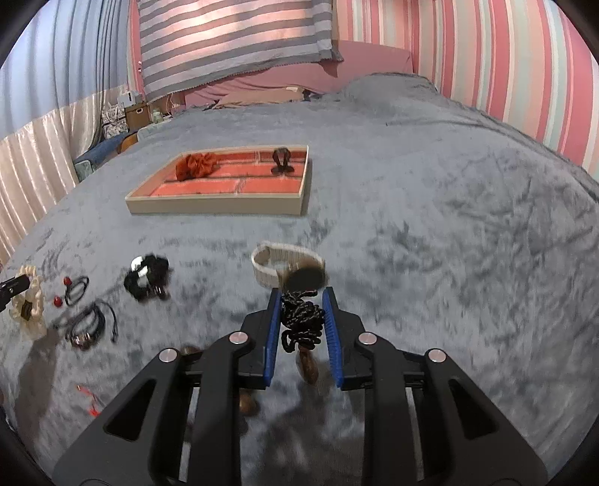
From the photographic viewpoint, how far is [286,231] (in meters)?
0.308

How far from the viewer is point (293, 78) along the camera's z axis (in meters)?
1.542

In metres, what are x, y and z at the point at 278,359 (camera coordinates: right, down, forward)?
(-0.018, 0.104, 0.178)

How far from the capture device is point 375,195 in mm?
365

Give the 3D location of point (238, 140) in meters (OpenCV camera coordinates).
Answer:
(-0.193, -0.312, 0.673)

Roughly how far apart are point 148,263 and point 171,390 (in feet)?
0.777

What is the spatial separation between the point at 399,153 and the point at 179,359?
0.578 metres

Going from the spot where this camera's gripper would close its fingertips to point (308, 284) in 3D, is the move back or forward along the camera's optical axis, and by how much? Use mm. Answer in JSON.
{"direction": "forward", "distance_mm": 92}

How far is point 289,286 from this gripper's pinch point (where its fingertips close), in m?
0.087

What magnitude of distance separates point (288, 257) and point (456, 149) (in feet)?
1.481

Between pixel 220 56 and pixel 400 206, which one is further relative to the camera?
pixel 220 56

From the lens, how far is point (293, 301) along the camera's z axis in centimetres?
11.0

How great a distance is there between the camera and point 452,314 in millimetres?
195

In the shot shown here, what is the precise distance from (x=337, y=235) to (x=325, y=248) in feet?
0.095

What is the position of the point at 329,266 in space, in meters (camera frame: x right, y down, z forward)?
(0.033, 0.032, 0.253)

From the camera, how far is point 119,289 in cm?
21.8

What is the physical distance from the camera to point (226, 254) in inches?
10.72

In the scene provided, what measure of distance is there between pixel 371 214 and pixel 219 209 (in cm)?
22.4

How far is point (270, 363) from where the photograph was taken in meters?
0.065

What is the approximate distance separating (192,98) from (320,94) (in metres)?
1.107

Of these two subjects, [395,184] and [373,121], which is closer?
[395,184]

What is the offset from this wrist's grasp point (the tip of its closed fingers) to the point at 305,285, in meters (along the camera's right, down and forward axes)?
(0.004, 0.009, 0.091)

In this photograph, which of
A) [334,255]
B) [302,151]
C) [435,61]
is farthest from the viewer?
[435,61]

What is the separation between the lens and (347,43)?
136.8cm

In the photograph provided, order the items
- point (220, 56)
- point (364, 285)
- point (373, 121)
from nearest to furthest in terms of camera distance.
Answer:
point (364, 285), point (373, 121), point (220, 56)

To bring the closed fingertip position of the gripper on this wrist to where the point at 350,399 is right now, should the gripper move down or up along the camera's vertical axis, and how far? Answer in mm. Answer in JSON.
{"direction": "down", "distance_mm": 92}
